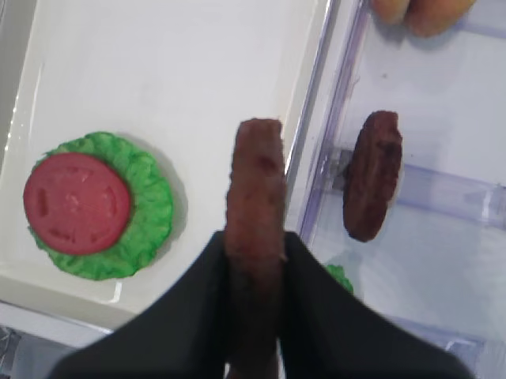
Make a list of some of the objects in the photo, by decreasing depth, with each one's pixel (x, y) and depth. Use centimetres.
clear plastic organizer: [23, 355], 34.4 cm
white tray: [178, 77], 32.2 cm
clear plastic organizer: [485, 358], 31.3 cm
clear plastic organizer: [437, 260], 31.1 cm
green toy lettuce: [149, 225], 30.7 cm
red toy tomato slice: [75, 203], 30.3 cm
orange-brown toy food: [424, 18], 24.9 cm

